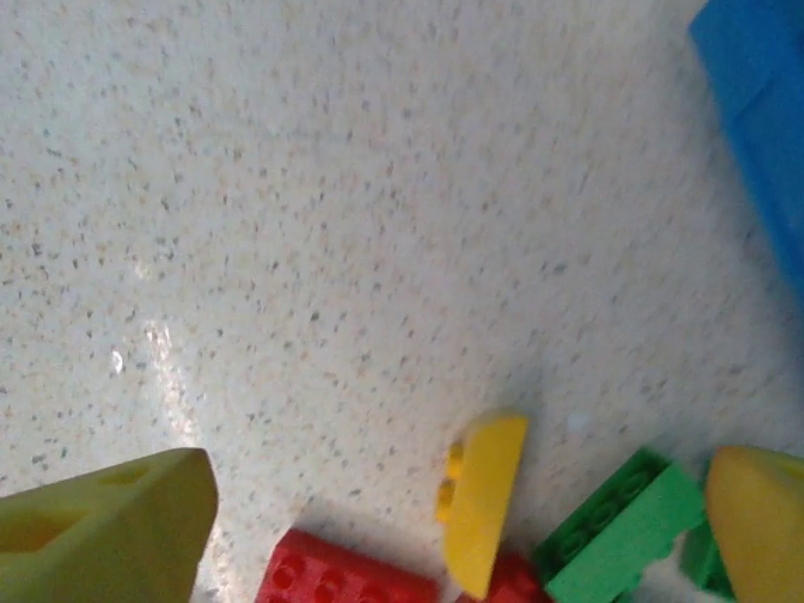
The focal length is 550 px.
Taking the red lego @ [345, 576] as the reference point, is the green lego @ [620, 527] to the right or to the left in the picture? Right.
Toward the blue tray @ [801, 197] in the image: is the green lego @ [620, 527] moved up or down? Up.
Which horizontal direction should the blue tray @ [801, 197] be moved so that it is in the centre of the image, not off to one side? Left.
As seen in this image, should the gripper go up or down to move toward the red lego @ [345, 576]? Down.
